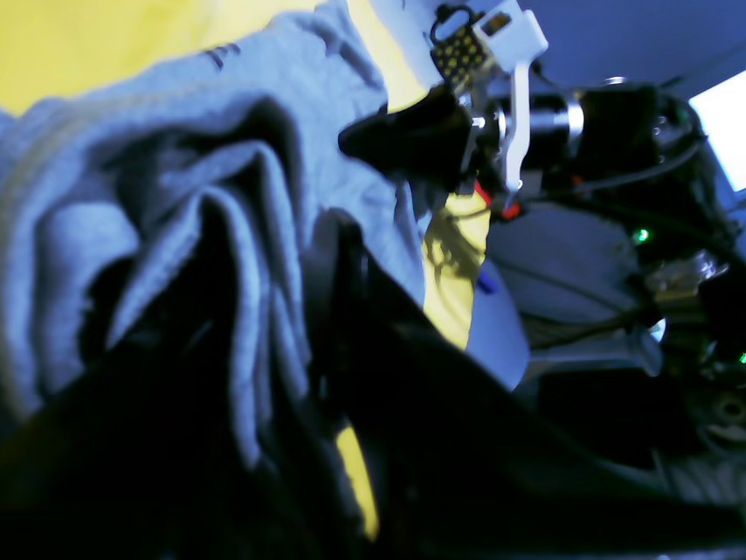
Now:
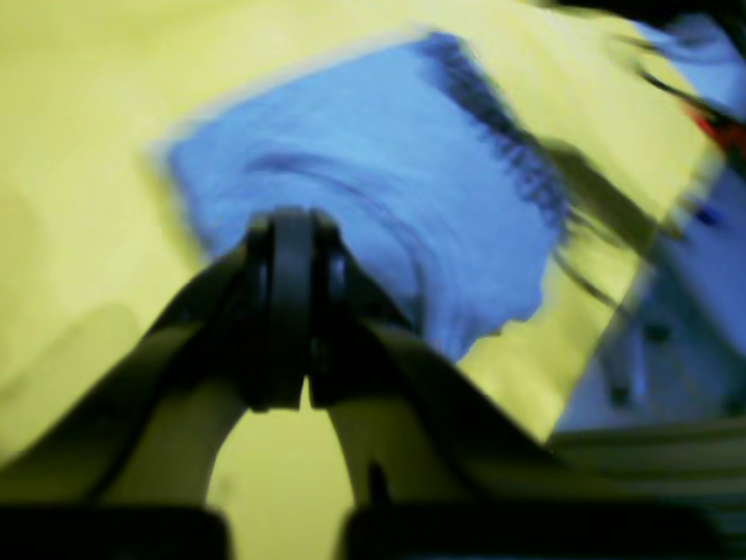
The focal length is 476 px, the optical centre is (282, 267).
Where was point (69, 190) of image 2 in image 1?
out of view
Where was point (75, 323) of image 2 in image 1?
out of view
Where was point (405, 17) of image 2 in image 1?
[213, 10]
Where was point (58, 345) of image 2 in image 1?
out of view
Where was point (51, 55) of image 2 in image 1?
out of view
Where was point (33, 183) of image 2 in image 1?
out of view
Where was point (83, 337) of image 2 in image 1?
out of view
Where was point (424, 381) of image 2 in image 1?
on the gripper
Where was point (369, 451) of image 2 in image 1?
on the gripper
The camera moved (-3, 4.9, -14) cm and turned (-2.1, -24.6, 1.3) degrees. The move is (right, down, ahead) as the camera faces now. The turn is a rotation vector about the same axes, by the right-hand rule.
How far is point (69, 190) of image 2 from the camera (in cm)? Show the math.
Match in image 1: out of view, so can't triangulate
Estimated depth ≈ 25.6 cm
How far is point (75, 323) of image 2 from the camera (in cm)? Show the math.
Match in image 1: out of view, so can't triangulate
Estimated depth ≈ 23.4 cm
